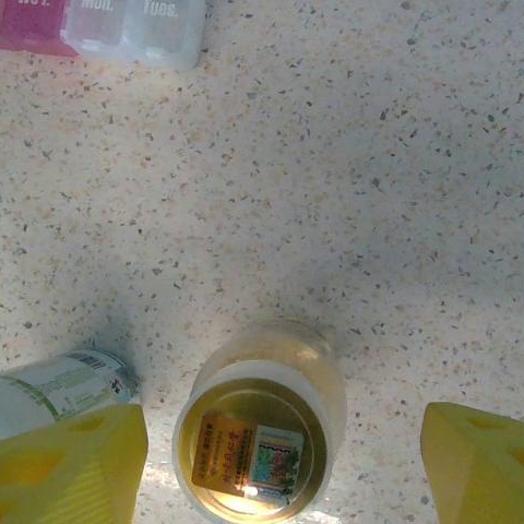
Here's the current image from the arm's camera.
(1) What offset, measured in the gripper's frame, separates the fingertips from the vial near x=259, y=437 (mm)?
Solution: left by 6 millimetres, then down by 9 millimetres, then forward by 5 millimetres
(2) How far are the fingers' ends from the white bottle near x=25, y=399 (mm)?
Solution: 92 millimetres
(3) What's the hand-relative offset to the box near x=90, y=27 (mm)?
Solution: left by 85 millimetres, then up by 84 millimetres, then forward by 148 millimetres
